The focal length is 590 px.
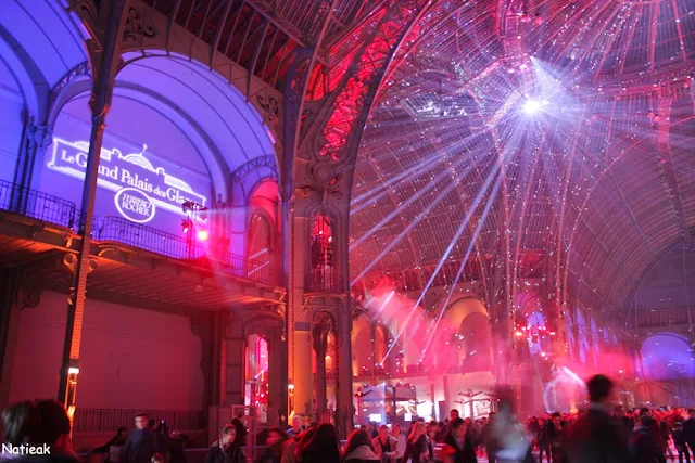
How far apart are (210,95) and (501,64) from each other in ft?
57.3

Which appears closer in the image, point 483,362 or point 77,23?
point 77,23

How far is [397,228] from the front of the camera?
148ft

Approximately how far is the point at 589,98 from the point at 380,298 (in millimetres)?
21920

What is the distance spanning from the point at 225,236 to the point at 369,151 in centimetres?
1748

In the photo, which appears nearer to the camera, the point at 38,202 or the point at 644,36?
the point at 38,202

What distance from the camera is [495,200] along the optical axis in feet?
136

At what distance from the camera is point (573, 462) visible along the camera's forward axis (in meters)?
3.94

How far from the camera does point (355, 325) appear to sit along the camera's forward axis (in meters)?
49.1

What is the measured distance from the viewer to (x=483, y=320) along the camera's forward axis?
46219 mm

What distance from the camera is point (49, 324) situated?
17.4m

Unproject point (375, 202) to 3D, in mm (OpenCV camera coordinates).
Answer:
(2072, -2194, 44125)

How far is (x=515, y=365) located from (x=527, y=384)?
73.9 inches

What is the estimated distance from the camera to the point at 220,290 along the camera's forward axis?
64.2 feet

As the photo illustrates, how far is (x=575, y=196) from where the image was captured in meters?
42.8

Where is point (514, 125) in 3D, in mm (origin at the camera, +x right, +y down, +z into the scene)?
(10699, -6831, 37844)

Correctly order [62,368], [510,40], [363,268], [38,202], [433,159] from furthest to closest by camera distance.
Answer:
[363,268], [433,159], [510,40], [38,202], [62,368]

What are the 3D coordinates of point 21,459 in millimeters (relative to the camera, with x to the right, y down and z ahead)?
(-1557, 1088, 2812)

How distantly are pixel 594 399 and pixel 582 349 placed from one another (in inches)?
1945

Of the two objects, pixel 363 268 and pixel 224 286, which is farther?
pixel 363 268

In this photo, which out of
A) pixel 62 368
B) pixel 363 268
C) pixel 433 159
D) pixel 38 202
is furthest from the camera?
pixel 363 268

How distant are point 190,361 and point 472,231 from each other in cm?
2596

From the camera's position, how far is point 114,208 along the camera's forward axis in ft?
63.0
